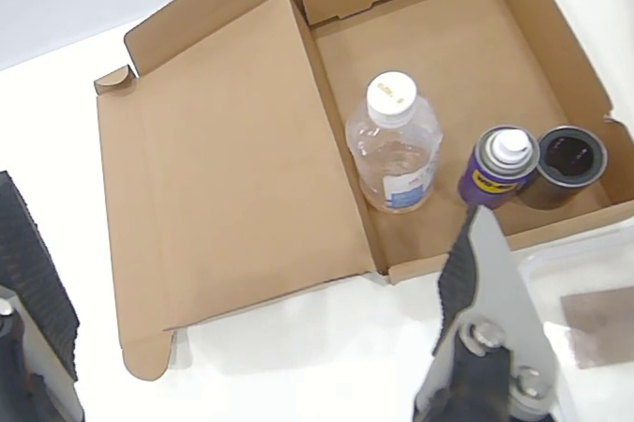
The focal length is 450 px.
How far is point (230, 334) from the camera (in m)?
0.447
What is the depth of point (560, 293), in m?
0.376
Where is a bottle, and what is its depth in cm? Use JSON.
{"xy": [392, 137], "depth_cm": 29.7}
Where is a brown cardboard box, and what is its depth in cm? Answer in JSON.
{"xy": [230, 178], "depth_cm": 44.9}
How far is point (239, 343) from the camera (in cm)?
44.2
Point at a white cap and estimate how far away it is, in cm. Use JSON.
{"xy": [392, 93], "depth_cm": 27.4}
